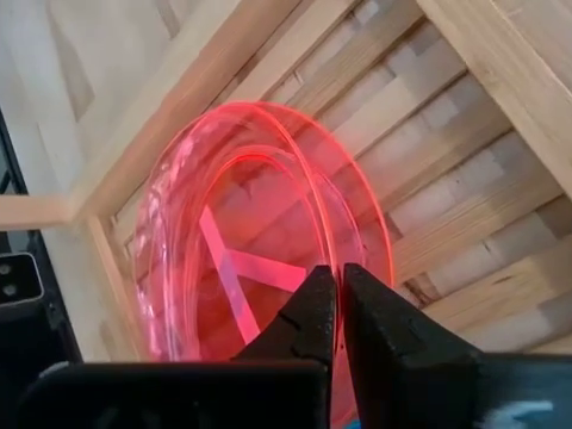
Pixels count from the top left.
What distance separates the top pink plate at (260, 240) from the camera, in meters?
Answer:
about 0.19 meters
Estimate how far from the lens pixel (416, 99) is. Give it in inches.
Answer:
about 6 inches
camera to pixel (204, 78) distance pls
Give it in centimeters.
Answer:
about 19 centimeters
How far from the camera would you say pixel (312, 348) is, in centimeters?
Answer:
about 6 centimeters
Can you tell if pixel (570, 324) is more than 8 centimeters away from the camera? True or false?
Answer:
true
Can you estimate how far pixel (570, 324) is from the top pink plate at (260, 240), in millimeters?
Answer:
about 127 millimeters
